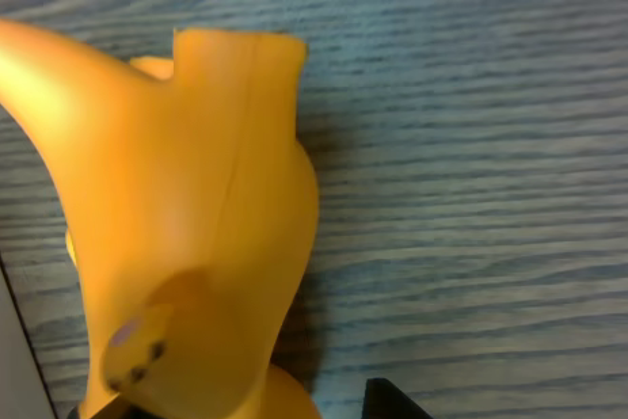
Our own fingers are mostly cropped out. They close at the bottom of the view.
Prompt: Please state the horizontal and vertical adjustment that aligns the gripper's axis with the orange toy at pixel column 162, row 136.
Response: left: 17 mm, then up: 55 mm

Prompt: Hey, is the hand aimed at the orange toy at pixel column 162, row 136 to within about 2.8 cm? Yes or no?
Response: no

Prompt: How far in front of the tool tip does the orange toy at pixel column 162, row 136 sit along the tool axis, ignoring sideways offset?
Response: approximately 10 mm

